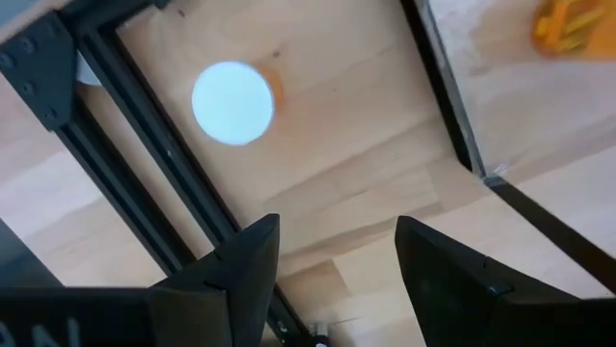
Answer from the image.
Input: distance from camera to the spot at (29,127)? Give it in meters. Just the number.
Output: 0.25
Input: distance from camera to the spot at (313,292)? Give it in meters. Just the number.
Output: 0.30
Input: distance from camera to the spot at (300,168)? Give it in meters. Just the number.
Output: 0.25
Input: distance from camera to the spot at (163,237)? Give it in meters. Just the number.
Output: 0.26
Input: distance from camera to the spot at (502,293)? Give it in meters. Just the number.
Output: 0.06
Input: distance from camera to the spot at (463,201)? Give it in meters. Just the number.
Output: 0.26
